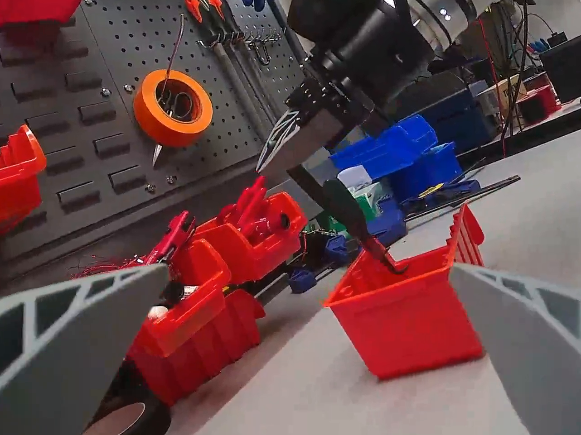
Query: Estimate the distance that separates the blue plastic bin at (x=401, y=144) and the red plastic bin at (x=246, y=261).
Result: 42.9 centimeters
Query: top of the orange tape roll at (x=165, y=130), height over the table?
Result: 37.3 centimeters
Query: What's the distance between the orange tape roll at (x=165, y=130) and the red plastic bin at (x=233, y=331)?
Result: 28.5 centimeters
